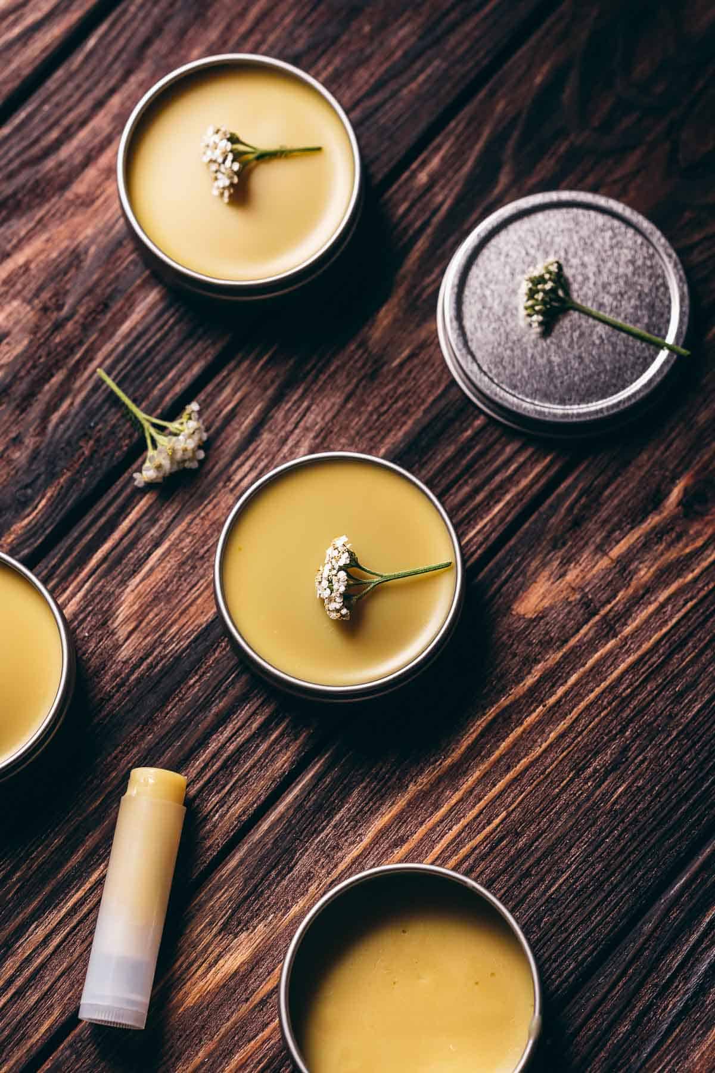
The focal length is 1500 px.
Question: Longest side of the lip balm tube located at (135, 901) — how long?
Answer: Approximately 0.061m.

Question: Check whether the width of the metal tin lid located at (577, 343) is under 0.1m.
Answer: Yes.

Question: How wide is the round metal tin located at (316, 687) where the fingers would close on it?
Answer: Approximately 0.059m.

